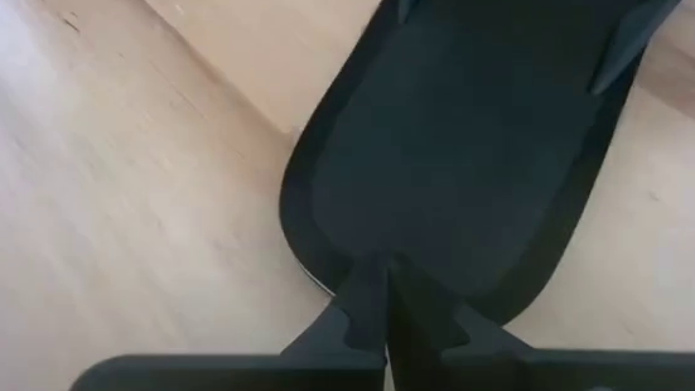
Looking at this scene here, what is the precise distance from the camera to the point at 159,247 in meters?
0.13

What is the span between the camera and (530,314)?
114 millimetres

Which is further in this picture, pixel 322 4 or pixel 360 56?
pixel 322 4

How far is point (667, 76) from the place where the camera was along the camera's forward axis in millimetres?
144

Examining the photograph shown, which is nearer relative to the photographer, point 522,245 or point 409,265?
point 409,265

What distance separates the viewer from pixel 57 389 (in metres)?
0.11

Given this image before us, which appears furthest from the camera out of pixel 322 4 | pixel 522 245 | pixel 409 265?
pixel 322 4

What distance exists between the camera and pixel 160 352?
0.12 metres

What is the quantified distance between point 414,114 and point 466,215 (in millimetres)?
38

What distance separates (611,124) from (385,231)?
3.30 inches

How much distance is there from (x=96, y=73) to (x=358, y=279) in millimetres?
140

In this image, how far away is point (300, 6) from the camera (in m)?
0.17

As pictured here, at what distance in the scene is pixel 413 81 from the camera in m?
0.14

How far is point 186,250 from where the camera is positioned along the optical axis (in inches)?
5.05

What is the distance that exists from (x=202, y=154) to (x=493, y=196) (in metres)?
0.10

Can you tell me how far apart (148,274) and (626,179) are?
0.15 m

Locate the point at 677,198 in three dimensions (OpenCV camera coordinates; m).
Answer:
(0.102, 0.001, 0.126)

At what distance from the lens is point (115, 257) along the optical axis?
128 mm

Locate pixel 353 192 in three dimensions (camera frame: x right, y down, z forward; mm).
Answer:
(2, -1, 126)

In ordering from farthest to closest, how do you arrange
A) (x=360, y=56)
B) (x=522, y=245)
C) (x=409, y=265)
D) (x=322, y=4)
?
(x=322, y=4)
(x=360, y=56)
(x=522, y=245)
(x=409, y=265)

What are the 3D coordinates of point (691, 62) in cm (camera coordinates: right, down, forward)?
(12.5, -4.8, 14.7)

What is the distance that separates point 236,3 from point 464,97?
104mm

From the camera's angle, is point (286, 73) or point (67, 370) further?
point (286, 73)
